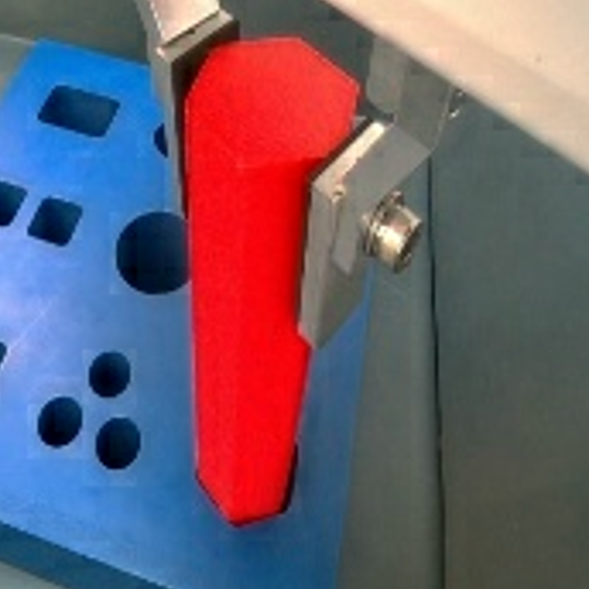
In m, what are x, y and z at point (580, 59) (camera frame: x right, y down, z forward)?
(0.033, -0.020, 0.067)

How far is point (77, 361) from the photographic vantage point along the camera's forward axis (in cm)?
23.2

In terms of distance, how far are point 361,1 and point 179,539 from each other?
16.7cm

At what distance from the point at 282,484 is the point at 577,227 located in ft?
0.649

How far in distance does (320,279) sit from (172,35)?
0.054 meters

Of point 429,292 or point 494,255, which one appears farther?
point 429,292

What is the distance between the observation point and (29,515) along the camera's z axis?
19.6cm

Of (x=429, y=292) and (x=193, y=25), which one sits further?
(x=429, y=292)

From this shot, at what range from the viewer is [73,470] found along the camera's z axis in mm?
208

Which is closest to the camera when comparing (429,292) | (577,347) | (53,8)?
(577,347)

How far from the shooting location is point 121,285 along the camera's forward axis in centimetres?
25.7

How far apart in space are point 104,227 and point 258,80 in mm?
171

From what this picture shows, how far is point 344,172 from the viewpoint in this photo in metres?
0.116

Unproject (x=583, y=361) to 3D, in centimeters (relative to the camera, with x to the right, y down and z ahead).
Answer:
(13.5, 2.4, 26.5)

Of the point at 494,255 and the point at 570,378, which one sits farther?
the point at 494,255

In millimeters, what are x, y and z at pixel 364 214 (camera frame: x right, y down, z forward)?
(14, -12, 111)

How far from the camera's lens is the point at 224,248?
0.427ft

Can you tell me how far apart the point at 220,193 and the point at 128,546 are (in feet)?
0.413

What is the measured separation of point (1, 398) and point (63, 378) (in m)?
0.027

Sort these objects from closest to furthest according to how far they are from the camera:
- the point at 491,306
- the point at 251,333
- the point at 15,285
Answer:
the point at 251,333 → the point at 15,285 → the point at 491,306

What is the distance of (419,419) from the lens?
306 millimetres

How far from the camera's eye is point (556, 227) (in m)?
0.308

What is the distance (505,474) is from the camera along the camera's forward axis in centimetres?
26.5
